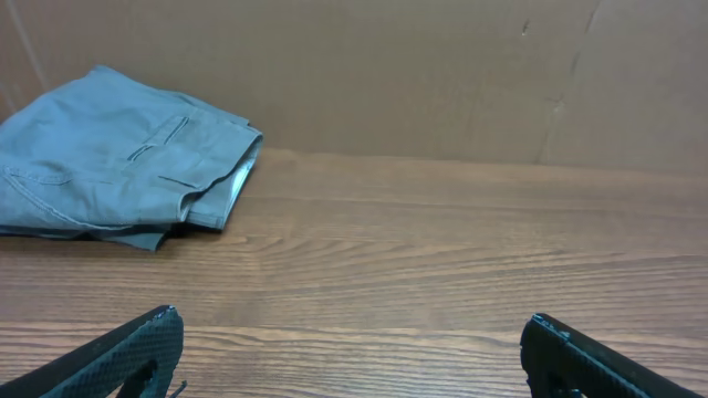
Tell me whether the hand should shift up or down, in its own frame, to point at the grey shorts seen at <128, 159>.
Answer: down
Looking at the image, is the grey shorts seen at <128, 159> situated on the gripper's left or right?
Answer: left
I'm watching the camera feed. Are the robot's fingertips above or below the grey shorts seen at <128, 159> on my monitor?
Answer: below
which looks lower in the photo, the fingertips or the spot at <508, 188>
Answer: the fingertips
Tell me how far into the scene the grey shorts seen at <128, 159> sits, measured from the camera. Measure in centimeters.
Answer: 39.7
